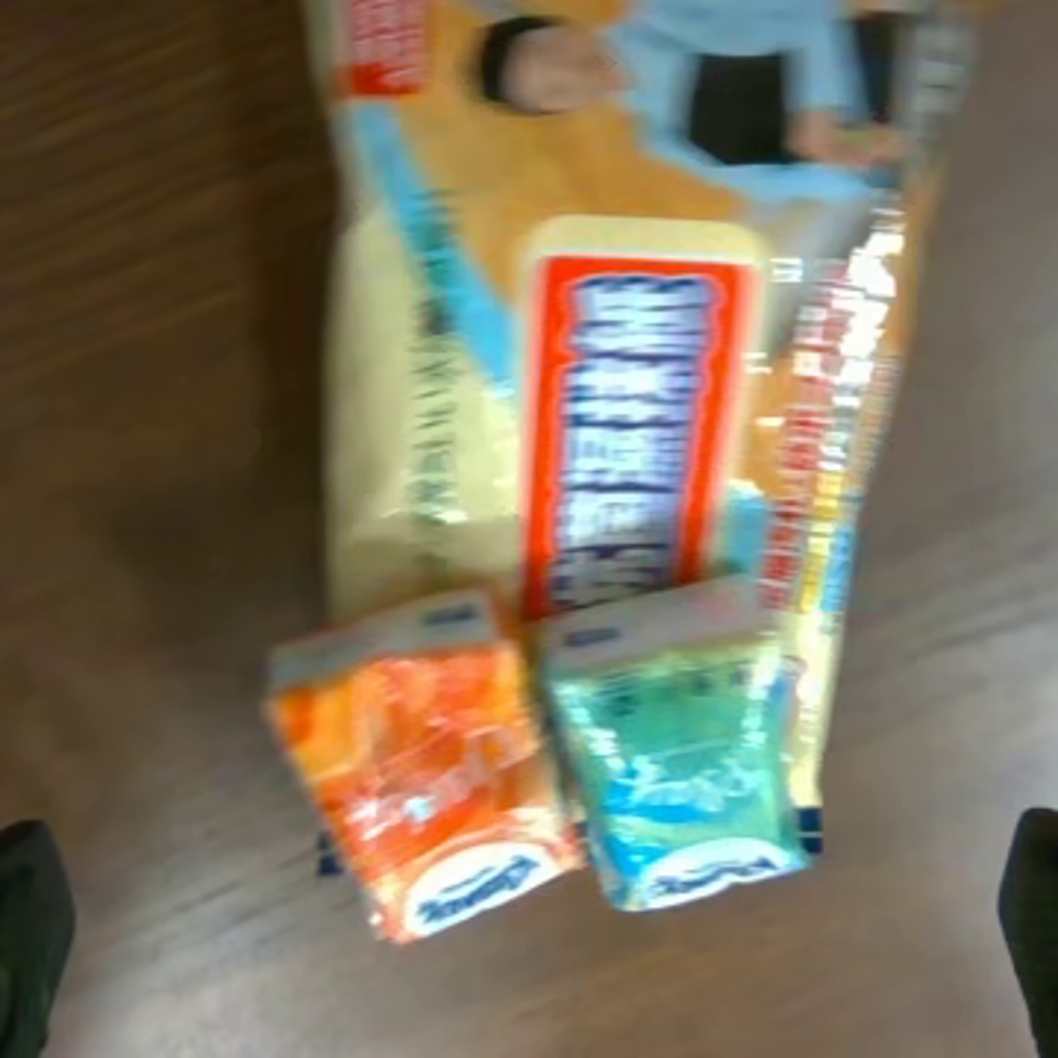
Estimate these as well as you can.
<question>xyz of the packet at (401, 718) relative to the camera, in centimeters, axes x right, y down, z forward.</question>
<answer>(-3.0, 3.9, 20.1)</answer>
